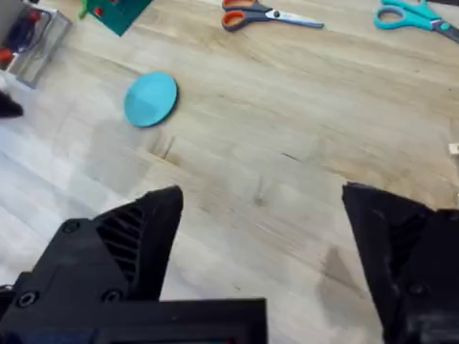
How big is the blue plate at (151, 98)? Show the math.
Physical size: about 11.8 cm
Edge pixels: (129, 121), (173, 77)
Size in the image = sqrt((173 - 129)^2 + (121 - 77)^2) = 62 px
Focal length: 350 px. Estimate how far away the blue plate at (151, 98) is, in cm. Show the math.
Depth = focal length * physical size / size in the image = 350 * 11.8 / 62 = 66.6 cm
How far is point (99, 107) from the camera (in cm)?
70.6
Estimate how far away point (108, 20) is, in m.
0.78
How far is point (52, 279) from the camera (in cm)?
11.7
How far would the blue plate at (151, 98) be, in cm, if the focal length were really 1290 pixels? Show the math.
Depth = focal length * physical size / size in the image = 1290 * 11.8 / 62 = 245.5 cm
